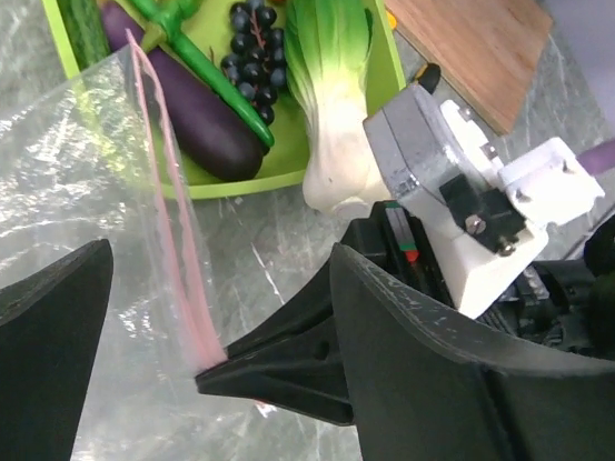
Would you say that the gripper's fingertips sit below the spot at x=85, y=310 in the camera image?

No.

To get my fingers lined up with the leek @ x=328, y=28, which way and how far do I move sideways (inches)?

Should be 2.8 in right.

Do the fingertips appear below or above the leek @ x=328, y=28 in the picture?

The fingertips appear below the leek @ x=328, y=28 in the picture.

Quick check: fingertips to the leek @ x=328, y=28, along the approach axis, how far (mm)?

Close to 247 mm.

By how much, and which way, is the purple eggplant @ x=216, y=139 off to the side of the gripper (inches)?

0.5 in left, more or less.

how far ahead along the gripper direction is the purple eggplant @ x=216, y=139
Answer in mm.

The purple eggplant @ x=216, y=139: 173 mm.

